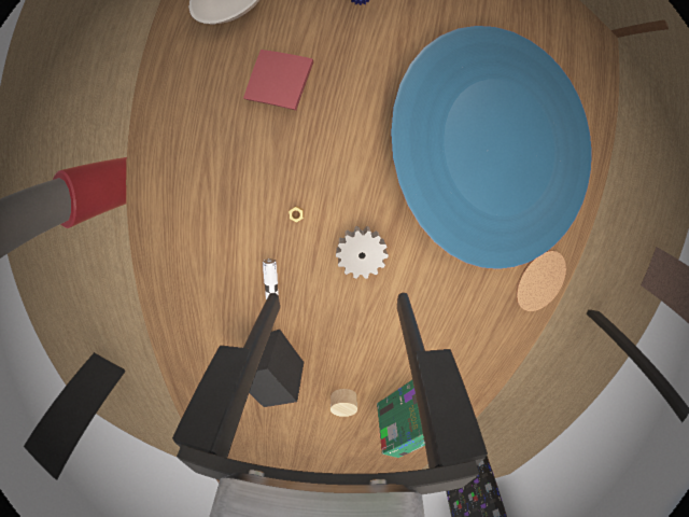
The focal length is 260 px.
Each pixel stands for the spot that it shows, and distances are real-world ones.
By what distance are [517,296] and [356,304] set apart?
0.211 m

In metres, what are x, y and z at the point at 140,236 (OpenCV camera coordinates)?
(-0.256, -0.028, 0.252)

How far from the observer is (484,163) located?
218 millimetres

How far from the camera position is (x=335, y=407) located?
329mm

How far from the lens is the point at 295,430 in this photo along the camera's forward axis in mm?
405

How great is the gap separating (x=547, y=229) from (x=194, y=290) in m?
0.429

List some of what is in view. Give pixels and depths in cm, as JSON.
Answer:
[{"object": "tile", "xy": [278, 79], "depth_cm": 18.4}, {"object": "cylinder", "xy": [343, 403], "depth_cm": 32.4}, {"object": "box", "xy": [399, 422], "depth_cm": 29.8}, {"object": "battery", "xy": [270, 276], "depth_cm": 25.6}, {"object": "block", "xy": [278, 373], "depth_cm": 25.4}, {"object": "gear", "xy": [357, 246], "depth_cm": 24.1}]

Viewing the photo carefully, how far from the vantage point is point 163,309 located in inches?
11.62

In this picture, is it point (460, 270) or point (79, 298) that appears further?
point (79, 298)

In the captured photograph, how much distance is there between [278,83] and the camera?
18.6 cm

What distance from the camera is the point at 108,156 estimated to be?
3.289ft

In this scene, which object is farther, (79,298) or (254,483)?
(79,298)

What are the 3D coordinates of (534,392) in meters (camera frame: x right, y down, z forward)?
(1.922, 1.356, 1.858)

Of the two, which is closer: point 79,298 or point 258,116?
point 258,116

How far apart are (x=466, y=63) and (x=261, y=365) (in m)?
0.366

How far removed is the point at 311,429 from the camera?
40.1cm

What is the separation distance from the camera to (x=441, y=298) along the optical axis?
284 millimetres

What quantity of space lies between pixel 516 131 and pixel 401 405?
0.372 metres
